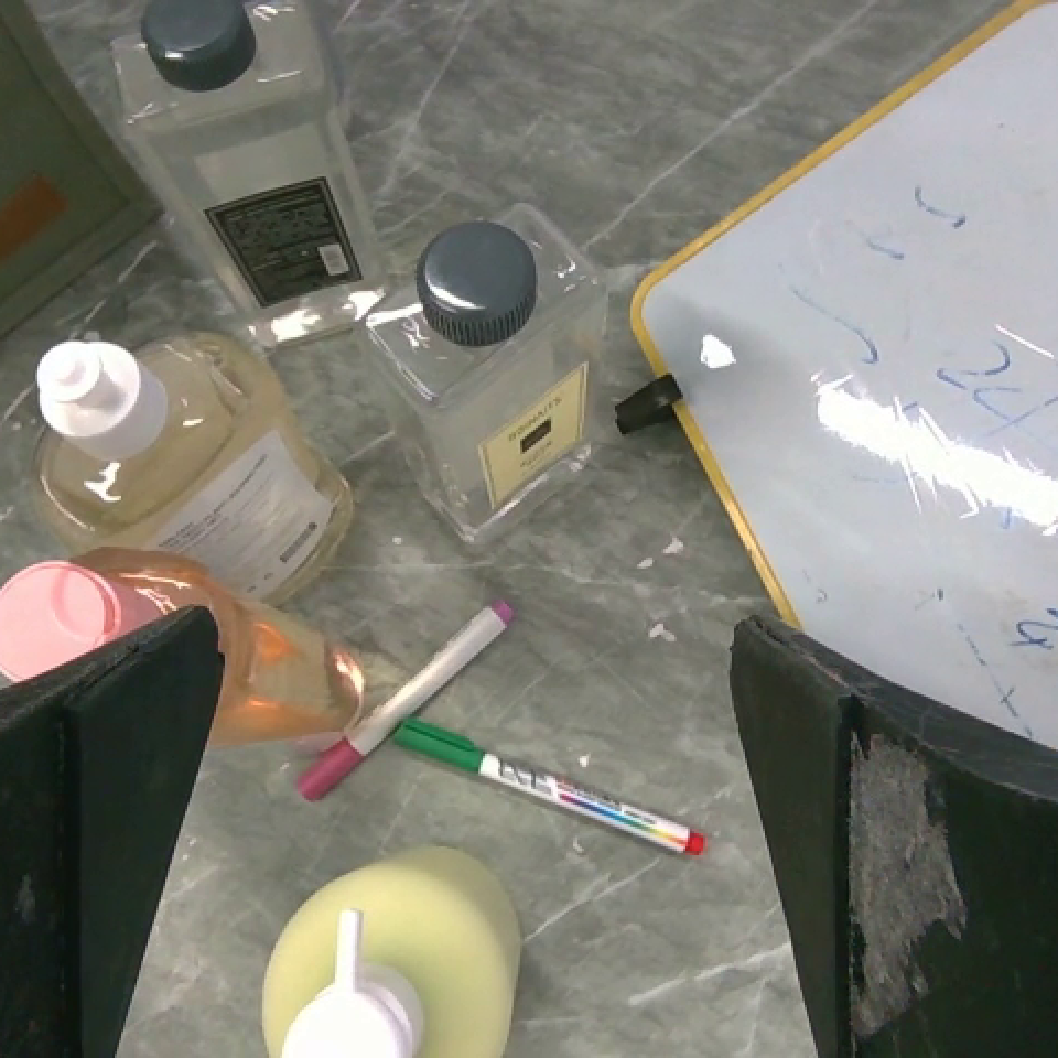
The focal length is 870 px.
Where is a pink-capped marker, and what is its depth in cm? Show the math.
Pixel: (347, 754)
Opposite edges: (302, 794), (508, 604)
Apparent size = √((508 − 302)² + (794 − 604)²) = 280 px
Physical size ≈ 12.3 cm
Depth = focal length × physical size ÷ apparent size = 870 × 12.3 ÷ 280 = 38.2 cm
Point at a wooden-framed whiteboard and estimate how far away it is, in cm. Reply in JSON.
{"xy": [929, 347], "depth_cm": 34.4}
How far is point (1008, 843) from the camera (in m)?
0.072
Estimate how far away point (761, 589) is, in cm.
40.3
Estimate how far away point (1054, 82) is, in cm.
31.9
